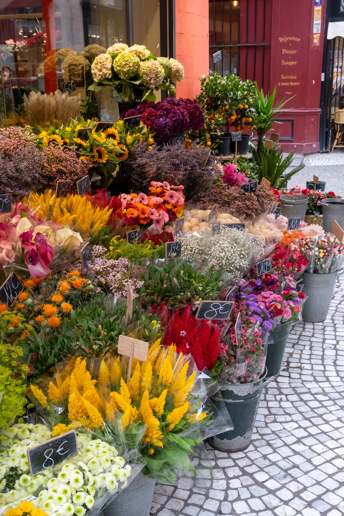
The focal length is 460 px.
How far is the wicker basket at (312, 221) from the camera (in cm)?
548.8
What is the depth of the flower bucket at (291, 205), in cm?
489.1
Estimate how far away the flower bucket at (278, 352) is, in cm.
287.5
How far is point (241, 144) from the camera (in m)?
5.57
